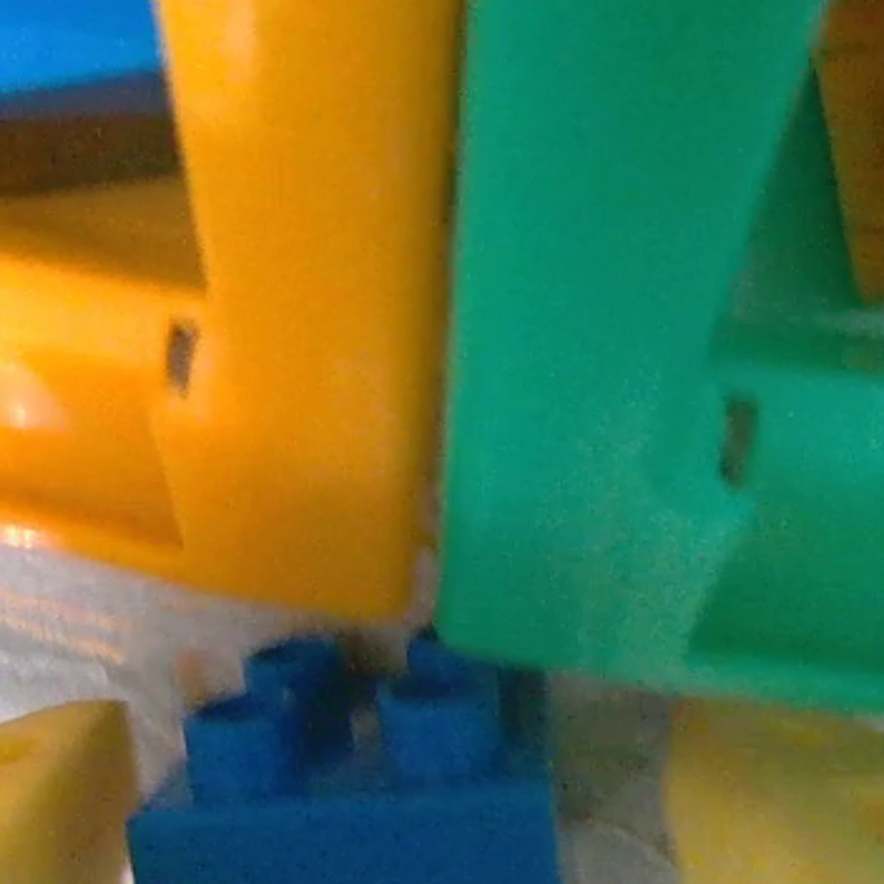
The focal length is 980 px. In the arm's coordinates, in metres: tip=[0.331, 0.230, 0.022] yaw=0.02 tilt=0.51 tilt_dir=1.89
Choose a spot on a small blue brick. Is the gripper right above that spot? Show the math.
Small blue brick: pixel (345, 862)
Spot straight below the gripper: (401, 741)
Error right in the image ≈ 0.000 m
Error up in the image ≈ -0.001 m
Image right, in the arm's axes = (cos(yaw), sin(yaw)) = (cos(0.02), sin(0.02)) = (1.000, 0.020)
Image up, in the arm's axes = (-sin(yaw), cos(yaw)) = (-0.020, 1.000)
Move = error right * image right + error up * image up = 0.000 * (1.000, 0.020) + (-0.001) * (-0.020, 1.000) = (0.000, -0.001) m
Target = tip + move = (0.331, 0.230) + (0.000, -0.001) = (0.331, 0.229) m
Distance to move = sqrt(0.000^2 + (-0.001)^2) = 0.001 m
Lined up (within 0.02 m)? 0.001 < 0.02, so yes
